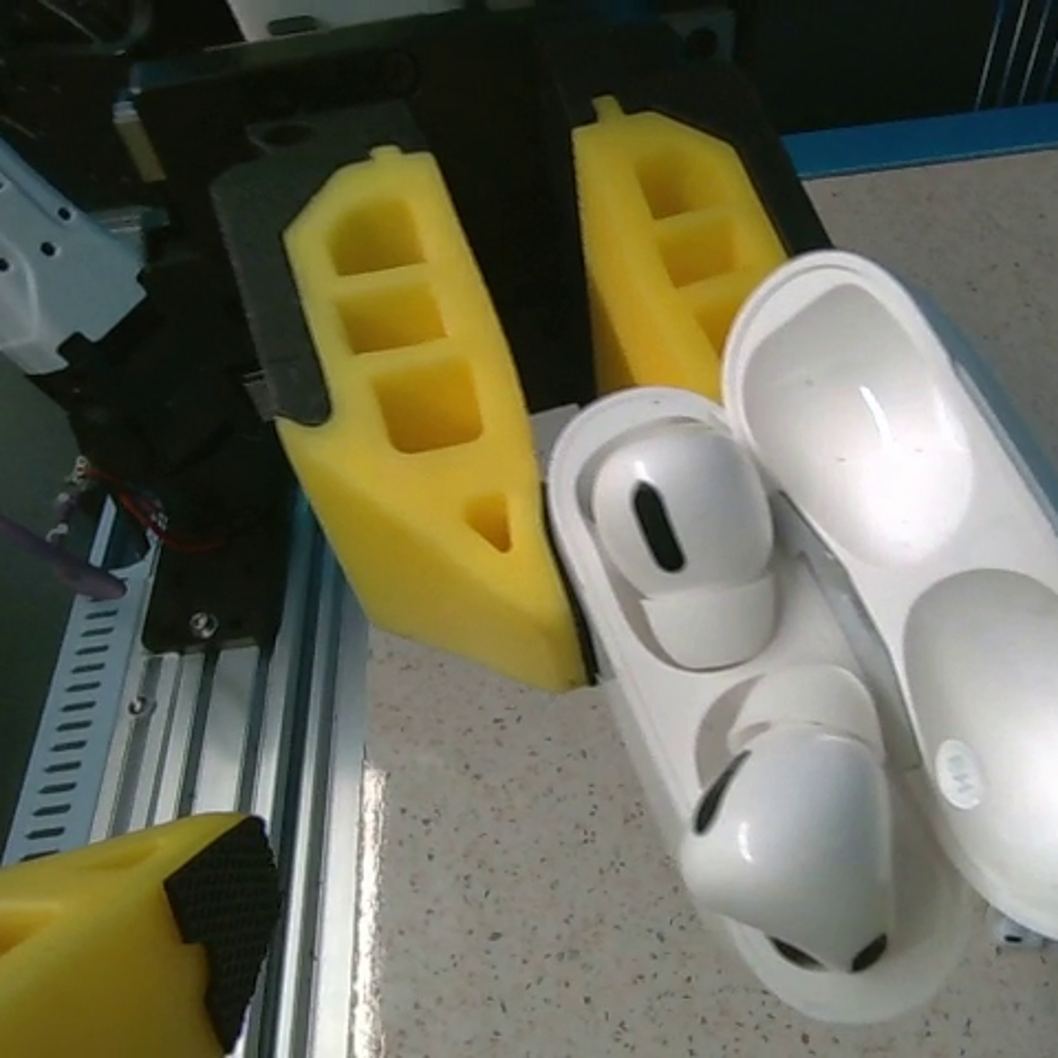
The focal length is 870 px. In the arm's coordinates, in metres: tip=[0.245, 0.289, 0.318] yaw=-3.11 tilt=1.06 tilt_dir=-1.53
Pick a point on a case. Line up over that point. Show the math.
Case: at (611, 640)
Where the gripper would land: (670, 858)
Gap right in the picture: about -0.004 m
Gap up in the picture: about 0.013 m
Picture right, in the arm's axes = (cos(yaw), sin(yaw)) = (cos(-3.11), sin(-3.11)) = (-1.000, -0.032)
Picture up, in the arm's axes = (-sin(yaw), cos(yaw)) = (0.032, -1.000)
Move = gap right * picture right + gap up * picture up = -0.004 * (-1.000, -0.032) + 0.013 * (0.032, -1.000) = (0.004, -0.013) m
Target = tip + move = (0.245, 0.289) + (0.004, -0.013) = (0.249, 0.276) m
Length of the move = sqrt(0.004^2 + (-0.013)^2) = 0.014 m
Lined up already (within 0.02 m)? 0.014 < 0.02, so yes
